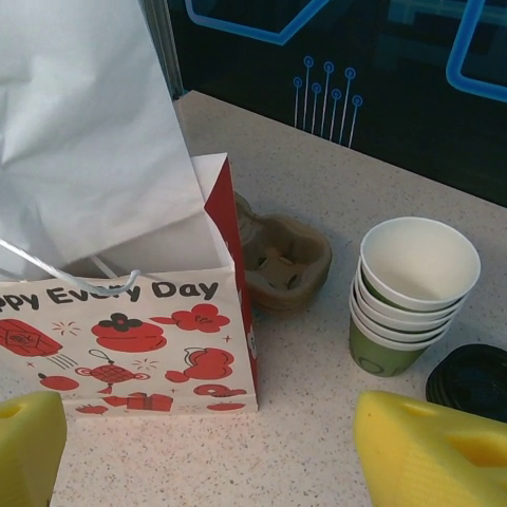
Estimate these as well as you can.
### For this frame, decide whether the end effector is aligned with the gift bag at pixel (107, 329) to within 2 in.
Nope.

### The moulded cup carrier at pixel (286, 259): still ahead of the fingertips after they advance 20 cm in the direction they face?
Yep.

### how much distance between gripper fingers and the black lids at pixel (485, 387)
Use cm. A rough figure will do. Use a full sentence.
The black lids at pixel (485, 387) lies roughly 41 cm from the fingertips.

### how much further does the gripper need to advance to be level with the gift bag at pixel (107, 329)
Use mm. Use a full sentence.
Projected onto the approach axis, the distance from the fingertips to the gift bag at pixel (107, 329) comes to 183 mm.

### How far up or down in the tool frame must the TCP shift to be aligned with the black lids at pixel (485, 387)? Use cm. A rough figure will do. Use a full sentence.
The TCP, moving up or down in the tool frame to center on the black lids at pixel (485, 387), needs to go 21 cm down.

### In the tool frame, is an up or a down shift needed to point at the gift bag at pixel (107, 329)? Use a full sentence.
In the tool frame, pointing straight at the gift bag at pixel (107, 329) requires the gripper to move down.

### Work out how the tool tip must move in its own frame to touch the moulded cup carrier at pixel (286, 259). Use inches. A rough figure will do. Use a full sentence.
The TCP reaches the moulded cup carrier at pixel (286, 259) after a tool-frame translation of 4 in to the right, 6 in down and 15 in forward.

